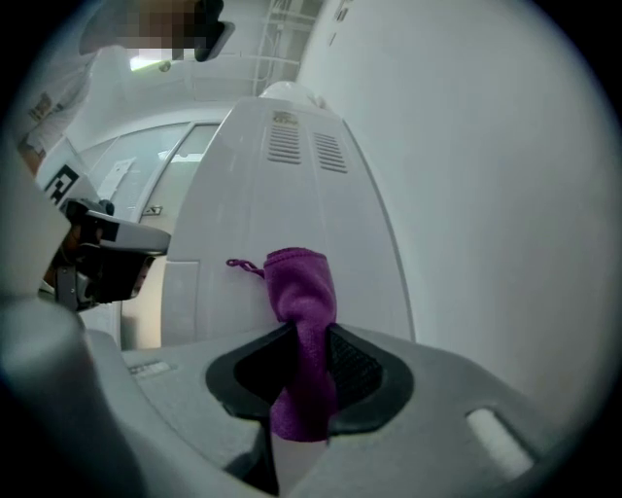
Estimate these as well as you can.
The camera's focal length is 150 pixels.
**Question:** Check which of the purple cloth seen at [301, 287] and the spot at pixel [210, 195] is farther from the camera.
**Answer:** spot at pixel [210, 195]

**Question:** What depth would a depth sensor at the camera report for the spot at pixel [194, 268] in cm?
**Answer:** 11.4

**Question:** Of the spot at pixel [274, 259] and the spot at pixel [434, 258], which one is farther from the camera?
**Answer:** spot at pixel [434, 258]

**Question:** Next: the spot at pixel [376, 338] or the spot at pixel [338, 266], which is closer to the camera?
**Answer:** spot at pixel [376, 338]

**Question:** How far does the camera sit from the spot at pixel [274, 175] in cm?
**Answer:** 18.1

